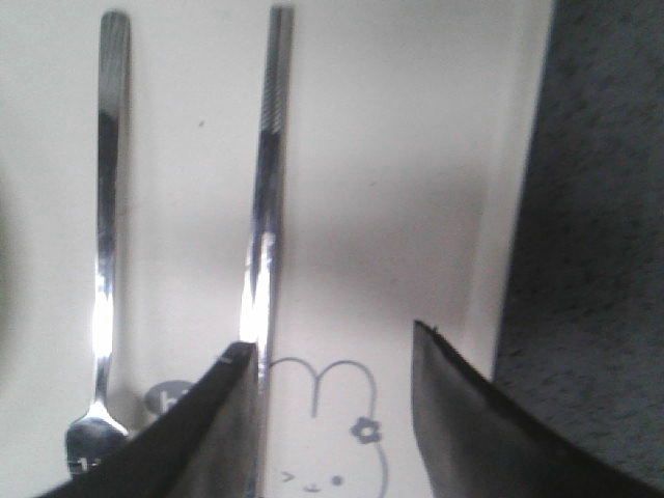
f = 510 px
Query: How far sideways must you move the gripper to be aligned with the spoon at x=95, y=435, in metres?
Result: Left: 0.088 m.
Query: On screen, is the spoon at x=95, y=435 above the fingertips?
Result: No.
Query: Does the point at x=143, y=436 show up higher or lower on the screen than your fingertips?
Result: Lower.
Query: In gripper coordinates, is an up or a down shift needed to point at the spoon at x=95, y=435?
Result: Down.
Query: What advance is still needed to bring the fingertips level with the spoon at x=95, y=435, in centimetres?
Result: 5.1 cm.
